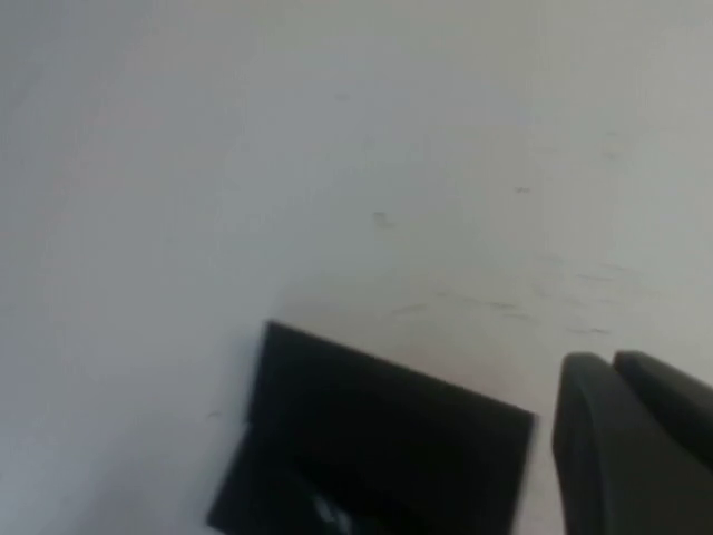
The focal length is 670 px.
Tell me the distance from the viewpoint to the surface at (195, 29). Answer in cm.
63 cm

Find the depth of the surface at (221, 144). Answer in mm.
558 mm

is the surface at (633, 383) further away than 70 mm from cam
Yep

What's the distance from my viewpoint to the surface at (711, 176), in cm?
41 cm

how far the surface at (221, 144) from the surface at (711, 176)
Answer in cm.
36 cm

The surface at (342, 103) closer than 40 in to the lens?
Yep

